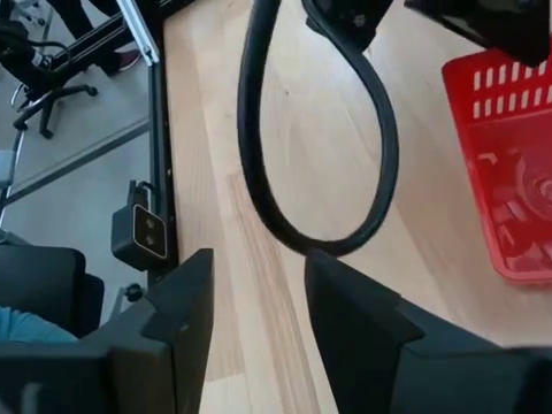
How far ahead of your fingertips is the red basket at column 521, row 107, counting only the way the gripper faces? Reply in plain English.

Counting only the direction the gripper points, the red basket at column 521, row 107 is ahead of the jaw tips by 16.1 centimetres.

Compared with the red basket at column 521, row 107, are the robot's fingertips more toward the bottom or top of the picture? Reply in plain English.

The robot's fingertips are nearer the bottom of the picture than the red basket at column 521, row 107.

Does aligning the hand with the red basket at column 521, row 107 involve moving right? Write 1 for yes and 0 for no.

1

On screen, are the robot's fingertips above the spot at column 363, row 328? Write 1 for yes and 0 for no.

1.

